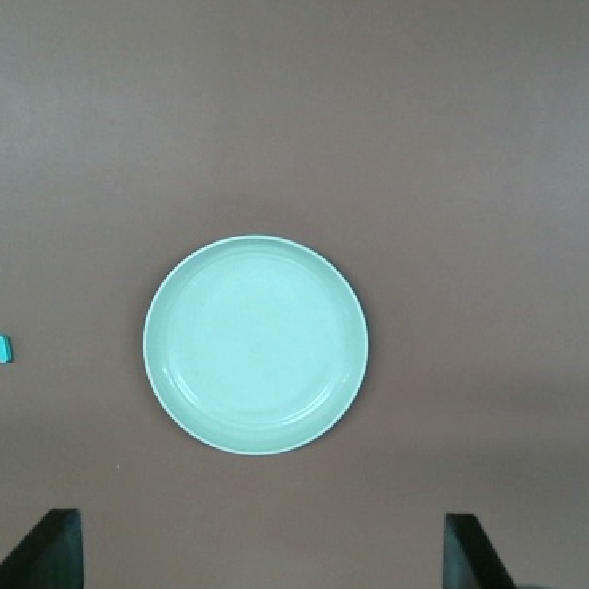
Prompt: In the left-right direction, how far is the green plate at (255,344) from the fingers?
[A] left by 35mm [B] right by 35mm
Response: A

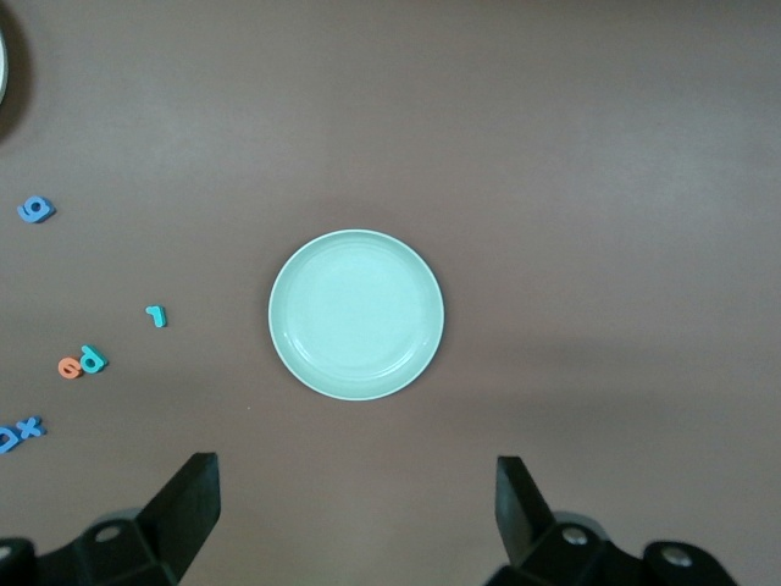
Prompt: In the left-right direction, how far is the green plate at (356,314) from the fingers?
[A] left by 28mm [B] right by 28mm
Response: A

